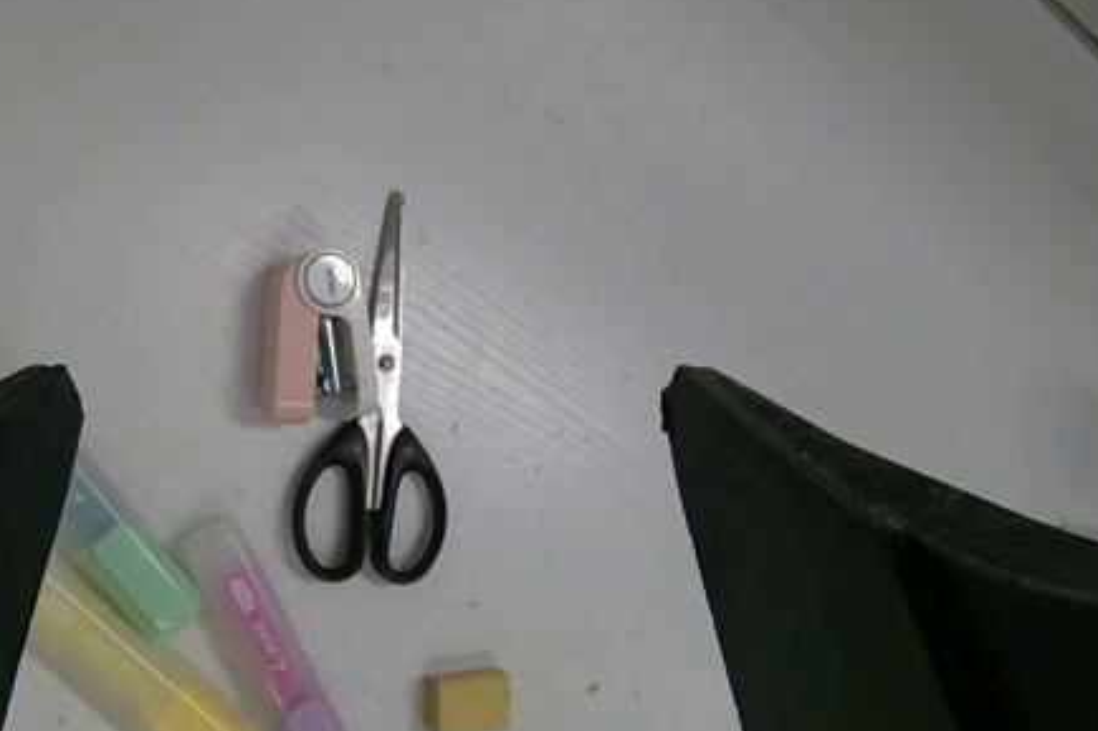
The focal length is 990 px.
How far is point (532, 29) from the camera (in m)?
0.451
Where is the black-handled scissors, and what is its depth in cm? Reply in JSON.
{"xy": [378, 454], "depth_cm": 39.4}
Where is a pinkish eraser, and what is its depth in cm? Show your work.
Location: (287, 317)
Endpoints: (289, 261), (289, 423)
Size in pixels = 423 − 261 = 162 px
Physical size ≈ 6.0 cm
Distance from the camera = focal length × physical size / size in pixels = 990 × 6.0 / 162 = 36.7 cm
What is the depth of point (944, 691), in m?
0.075
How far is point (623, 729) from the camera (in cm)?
43.0
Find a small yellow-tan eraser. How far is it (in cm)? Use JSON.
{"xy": [466, 701], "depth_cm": 39.0}
